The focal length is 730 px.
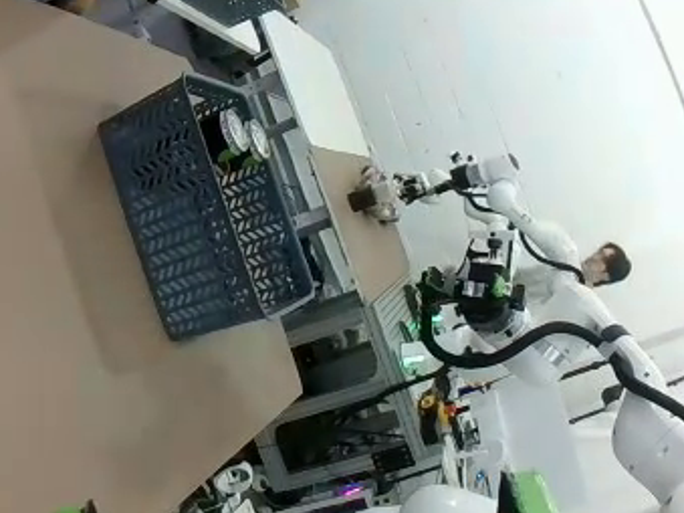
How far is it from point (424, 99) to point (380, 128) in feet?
0.987

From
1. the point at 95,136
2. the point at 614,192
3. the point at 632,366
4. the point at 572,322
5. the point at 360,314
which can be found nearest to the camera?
the point at 95,136

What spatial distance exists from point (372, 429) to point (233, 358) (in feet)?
6.291

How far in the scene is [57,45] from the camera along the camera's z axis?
30.82 inches

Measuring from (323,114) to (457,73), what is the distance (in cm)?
142.2

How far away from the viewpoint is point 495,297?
1.032 m

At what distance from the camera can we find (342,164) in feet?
9.213

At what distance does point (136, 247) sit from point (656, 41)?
11.968 ft

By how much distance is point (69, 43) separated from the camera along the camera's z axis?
811mm

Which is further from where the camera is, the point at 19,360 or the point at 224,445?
the point at 224,445

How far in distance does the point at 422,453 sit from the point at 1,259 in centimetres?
219.8

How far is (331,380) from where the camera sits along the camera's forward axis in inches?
110.13

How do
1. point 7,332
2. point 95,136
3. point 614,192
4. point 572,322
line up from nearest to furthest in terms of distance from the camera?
point 7,332 → point 95,136 → point 572,322 → point 614,192

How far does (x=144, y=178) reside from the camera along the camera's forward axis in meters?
0.816

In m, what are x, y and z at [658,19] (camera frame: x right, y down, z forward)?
(1.756, -1.295, 3.646)

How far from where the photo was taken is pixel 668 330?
3821 millimetres

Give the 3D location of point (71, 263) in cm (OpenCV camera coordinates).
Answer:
(-26.6, 0.6, 69.0)

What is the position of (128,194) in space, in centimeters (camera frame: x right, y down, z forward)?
(-24.6, -7.2, 82.1)

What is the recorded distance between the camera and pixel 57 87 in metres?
0.754

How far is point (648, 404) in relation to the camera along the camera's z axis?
3.054 feet

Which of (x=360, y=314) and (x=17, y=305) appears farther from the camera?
(x=360, y=314)

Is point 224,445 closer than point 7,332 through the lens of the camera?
No

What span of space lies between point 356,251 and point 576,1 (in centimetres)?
218.1
